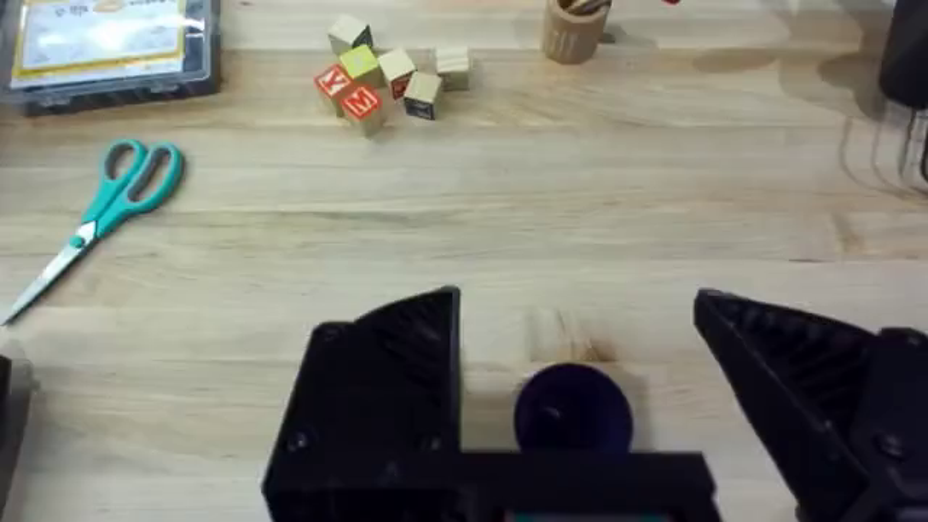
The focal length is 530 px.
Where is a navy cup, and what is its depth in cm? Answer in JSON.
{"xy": [574, 409], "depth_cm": 37.4}
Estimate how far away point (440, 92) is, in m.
0.506
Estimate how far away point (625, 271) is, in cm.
46.7
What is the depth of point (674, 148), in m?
0.505
